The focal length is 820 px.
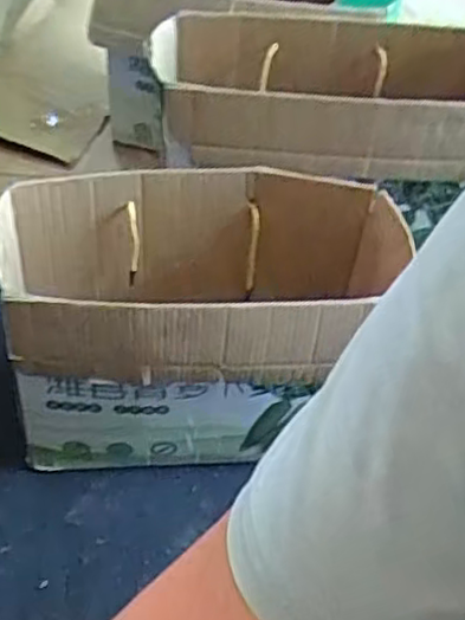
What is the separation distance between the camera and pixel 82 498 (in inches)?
32.61

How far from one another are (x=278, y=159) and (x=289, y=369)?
27.0 centimetres

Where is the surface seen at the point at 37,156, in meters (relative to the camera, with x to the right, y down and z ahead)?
(-0.265, -0.205, 1.122)

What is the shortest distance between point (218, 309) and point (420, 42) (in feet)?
1.401

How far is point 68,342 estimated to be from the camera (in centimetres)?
68.4

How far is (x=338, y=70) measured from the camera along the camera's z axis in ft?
3.111

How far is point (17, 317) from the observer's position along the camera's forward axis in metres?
0.662

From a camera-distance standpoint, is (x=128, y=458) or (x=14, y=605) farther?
(x=128, y=458)

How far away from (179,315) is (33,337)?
0.406 ft

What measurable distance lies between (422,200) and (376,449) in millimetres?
756

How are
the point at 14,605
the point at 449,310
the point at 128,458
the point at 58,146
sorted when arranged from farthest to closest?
the point at 58,146 > the point at 128,458 > the point at 14,605 > the point at 449,310

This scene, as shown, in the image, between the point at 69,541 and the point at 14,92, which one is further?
the point at 14,92

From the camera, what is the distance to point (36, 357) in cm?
69.4

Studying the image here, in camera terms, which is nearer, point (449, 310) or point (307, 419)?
point (449, 310)

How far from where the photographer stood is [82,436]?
2.618 feet

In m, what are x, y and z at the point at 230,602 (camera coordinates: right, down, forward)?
(-0.001, 0.094, 0.253)

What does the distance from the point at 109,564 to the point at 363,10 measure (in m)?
0.670

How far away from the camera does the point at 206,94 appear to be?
2.789ft

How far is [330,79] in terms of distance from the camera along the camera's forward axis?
950mm

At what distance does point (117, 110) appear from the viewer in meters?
1.084

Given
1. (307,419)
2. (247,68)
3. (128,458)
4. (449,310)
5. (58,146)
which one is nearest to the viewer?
(449,310)

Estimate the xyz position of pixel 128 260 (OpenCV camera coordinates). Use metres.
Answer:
(-0.106, -0.048, 0.833)

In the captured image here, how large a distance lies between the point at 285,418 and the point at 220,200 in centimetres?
22.1
